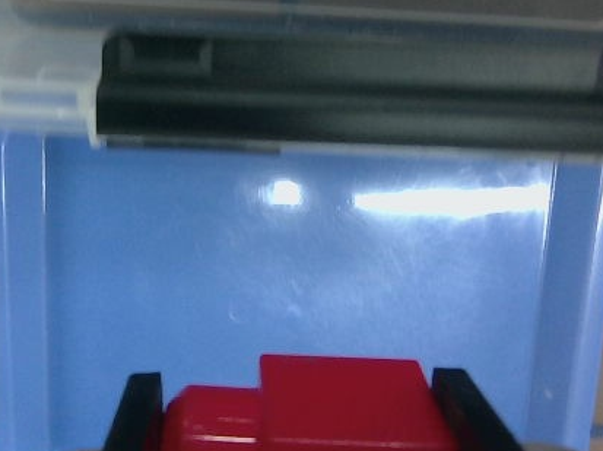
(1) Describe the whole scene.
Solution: A smooth blue surface with raised sides, like a tray or bin, fills most of the view. A long black bar runs across the top, beside a pale, translucent piece at the left. Red and black parts, probably belonging to the gripper, stick up from the bottom edge.
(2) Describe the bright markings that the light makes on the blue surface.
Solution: A white spot and a long white streak
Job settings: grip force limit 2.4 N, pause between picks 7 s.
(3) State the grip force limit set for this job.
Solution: The grip force limit is 2.4 N.
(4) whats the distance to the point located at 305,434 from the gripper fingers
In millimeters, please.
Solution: 28
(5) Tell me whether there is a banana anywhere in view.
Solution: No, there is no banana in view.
